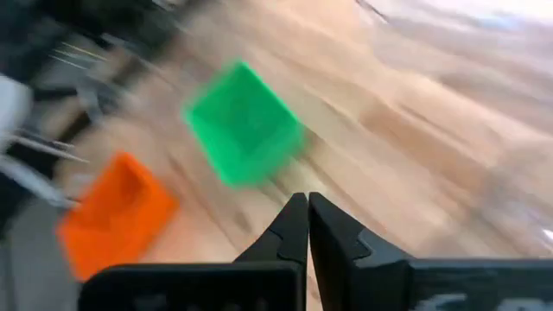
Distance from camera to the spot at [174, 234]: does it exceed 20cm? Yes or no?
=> yes
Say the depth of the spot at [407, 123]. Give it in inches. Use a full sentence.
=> Along the camera's viewing axis, the spot at [407, 123] is 13in out.
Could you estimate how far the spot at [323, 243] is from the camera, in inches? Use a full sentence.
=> The depth of the spot at [323, 243] is 3in.
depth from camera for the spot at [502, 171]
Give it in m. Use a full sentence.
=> Seen from the camera, the spot at [502, 171] lies at a depth of 0.27m.
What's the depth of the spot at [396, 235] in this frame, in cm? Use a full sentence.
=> From the lens, the spot at [396, 235] is about 29cm away.
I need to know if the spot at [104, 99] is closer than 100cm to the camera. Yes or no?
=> yes
